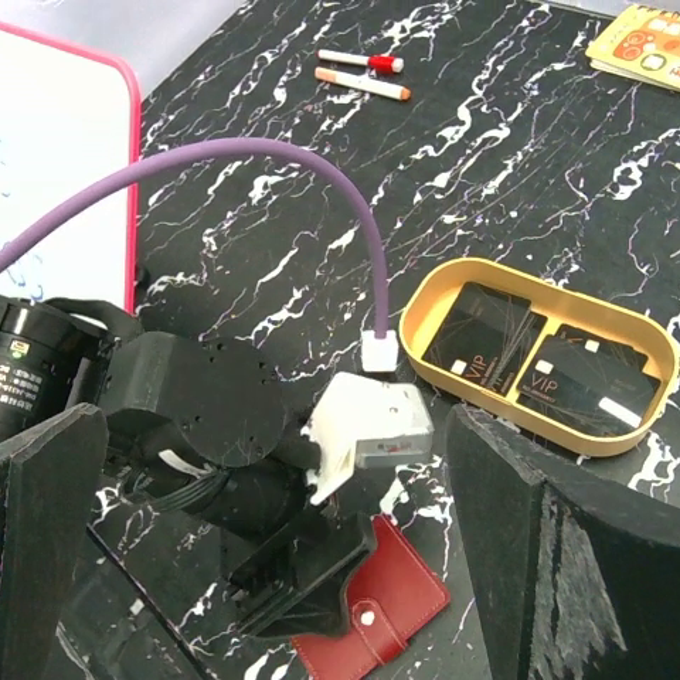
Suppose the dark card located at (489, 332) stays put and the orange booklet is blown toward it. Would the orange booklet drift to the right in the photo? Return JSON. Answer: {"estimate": "no"}
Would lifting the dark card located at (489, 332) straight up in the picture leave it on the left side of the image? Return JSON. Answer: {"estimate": "no"}
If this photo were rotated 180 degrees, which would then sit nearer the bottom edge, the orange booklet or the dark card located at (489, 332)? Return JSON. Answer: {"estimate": "the orange booklet"}
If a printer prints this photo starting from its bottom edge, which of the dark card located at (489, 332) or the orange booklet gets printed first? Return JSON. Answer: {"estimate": "the dark card"}
